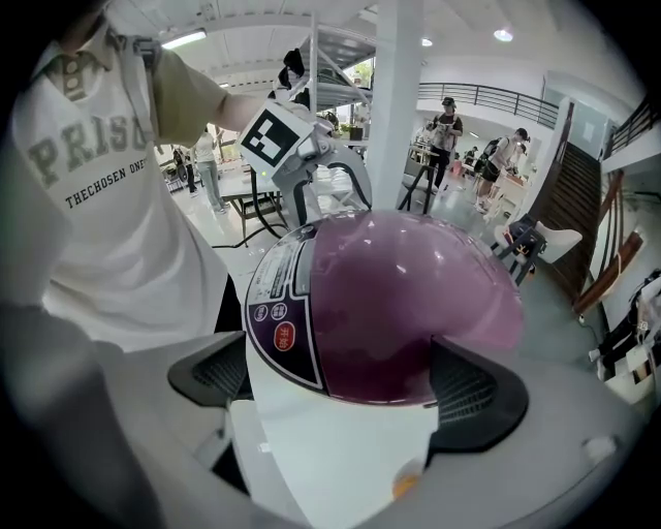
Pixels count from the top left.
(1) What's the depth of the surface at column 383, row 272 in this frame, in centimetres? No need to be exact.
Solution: 14 cm.
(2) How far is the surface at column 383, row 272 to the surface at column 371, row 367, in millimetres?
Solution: 78 mm.
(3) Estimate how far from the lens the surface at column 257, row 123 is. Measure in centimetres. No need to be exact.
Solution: 13 cm.
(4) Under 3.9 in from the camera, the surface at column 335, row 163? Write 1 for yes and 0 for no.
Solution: 0
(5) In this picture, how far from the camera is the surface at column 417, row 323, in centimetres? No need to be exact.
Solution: 10 cm.
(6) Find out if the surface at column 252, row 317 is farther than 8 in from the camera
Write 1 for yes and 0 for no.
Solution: 0
